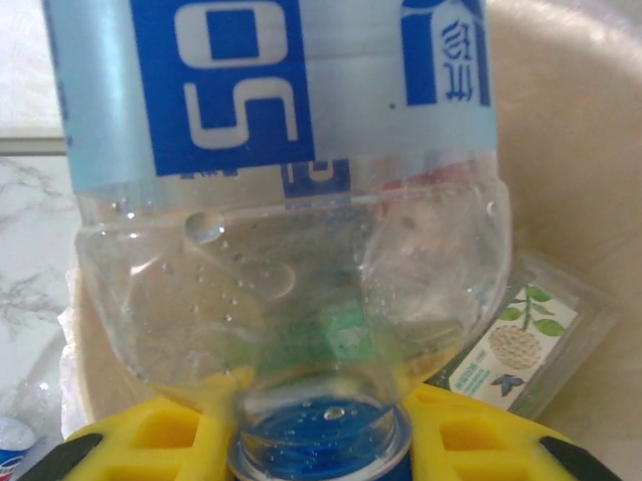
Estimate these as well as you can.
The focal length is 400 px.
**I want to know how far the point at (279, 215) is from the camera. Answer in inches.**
about 2.5 in

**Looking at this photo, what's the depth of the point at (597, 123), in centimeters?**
about 19.9 cm

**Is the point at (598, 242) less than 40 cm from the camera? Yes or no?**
yes

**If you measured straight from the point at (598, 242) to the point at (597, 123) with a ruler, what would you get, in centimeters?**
about 6.6 cm

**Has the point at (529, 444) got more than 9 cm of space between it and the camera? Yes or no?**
no

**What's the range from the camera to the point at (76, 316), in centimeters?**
about 14.0 cm

